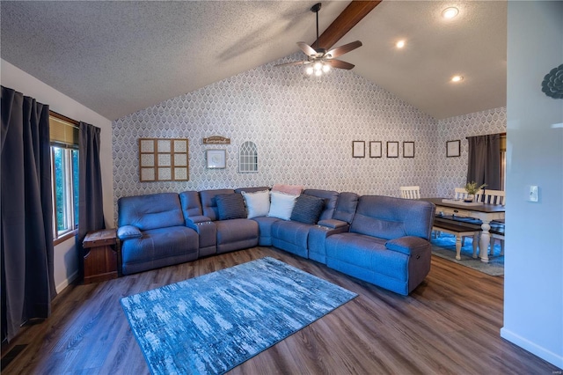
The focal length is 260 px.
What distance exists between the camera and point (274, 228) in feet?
14.6

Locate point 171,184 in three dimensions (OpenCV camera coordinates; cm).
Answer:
(-204, -6, 480)

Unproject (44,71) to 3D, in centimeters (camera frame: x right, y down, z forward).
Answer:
(-214, -104, 233)

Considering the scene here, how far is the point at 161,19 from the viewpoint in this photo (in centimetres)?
223

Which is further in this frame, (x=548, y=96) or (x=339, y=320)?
(x=339, y=320)

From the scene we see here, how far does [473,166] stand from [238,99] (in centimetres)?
539

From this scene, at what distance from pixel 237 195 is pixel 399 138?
14.6 ft

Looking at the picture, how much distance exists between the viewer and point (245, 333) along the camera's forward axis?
82.4 inches

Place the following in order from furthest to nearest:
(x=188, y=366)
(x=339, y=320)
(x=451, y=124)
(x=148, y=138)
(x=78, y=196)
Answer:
1. (x=451, y=124)
2. (x=148, y=138)
3. (x=78, y=196)
4. (x=339, y=320)
5. (x=188, y=366)

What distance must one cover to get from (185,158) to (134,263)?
84.3 inches

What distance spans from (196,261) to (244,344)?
7.05 ft

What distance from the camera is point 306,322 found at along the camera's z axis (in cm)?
223

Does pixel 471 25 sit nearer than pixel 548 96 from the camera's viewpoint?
No

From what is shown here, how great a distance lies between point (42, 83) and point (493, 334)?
4591 millimetres

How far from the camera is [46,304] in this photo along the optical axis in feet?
7.41

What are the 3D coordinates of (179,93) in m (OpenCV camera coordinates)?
(-1.82, -1.68, 4.63)

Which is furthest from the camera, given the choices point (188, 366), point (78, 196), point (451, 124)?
point (451, 124)

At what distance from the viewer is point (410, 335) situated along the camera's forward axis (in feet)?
6.75

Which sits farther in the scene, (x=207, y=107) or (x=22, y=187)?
(x=207, y=107)

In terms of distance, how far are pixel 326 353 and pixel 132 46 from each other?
3118 millimetres

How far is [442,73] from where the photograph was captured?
497cm

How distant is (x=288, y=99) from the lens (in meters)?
5.56

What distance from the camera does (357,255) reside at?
3084 mm
